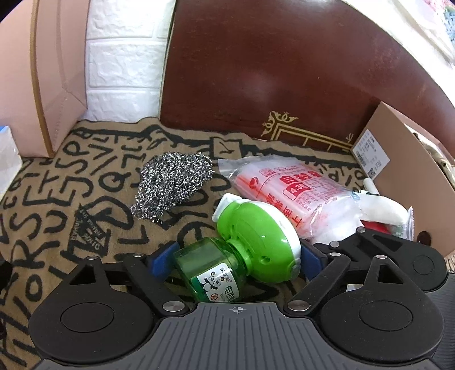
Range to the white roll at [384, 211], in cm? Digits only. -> 16.8
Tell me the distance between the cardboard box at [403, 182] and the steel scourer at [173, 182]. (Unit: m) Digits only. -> 0.305
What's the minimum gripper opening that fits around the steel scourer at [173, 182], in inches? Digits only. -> 1.7
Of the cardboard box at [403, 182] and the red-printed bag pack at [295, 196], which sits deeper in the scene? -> cardboard box
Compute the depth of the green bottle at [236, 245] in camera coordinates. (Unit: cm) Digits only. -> 12.9
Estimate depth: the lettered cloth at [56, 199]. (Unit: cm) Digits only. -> 14.8
